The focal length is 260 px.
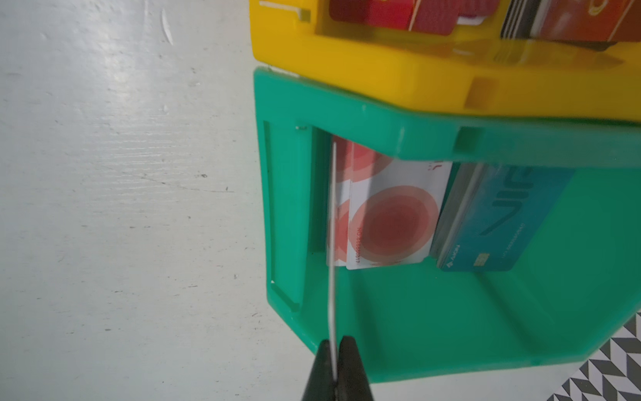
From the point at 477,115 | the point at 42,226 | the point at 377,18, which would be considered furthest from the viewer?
the point at 42,226

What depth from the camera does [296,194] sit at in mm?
99

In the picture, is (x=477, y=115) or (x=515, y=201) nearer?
(x=477, y=115)

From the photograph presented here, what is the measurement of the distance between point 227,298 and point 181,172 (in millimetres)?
104

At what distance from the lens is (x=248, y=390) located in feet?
0.901

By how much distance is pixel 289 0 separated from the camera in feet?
0.255

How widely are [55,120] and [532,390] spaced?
0.637 meters

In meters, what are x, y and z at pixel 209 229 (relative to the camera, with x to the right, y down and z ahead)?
(-0.073, 0.018, 0.169)

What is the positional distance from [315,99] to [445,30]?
0.078m

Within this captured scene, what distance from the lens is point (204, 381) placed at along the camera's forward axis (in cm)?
25.5

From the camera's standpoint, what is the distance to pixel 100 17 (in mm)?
110

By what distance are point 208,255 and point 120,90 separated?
10.5 centimetres

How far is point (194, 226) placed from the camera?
0.547 feet

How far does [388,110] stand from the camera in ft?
0.201

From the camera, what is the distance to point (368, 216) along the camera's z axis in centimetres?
15.0

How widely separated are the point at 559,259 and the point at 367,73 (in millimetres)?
170

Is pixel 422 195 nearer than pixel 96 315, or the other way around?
pixel 422 195

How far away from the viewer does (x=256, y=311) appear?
214 millimetres

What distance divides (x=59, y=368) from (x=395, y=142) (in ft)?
1.044

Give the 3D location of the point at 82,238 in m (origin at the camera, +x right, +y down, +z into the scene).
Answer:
(-0.150, 0.022, 0.158)

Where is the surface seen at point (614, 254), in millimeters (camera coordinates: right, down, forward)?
(146, 25, 131)

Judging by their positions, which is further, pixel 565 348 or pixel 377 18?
pixel 565 348

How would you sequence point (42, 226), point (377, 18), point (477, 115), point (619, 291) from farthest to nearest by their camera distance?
point (42, 226) → point (619, 291) → point (377, 18) → point (477, 115)
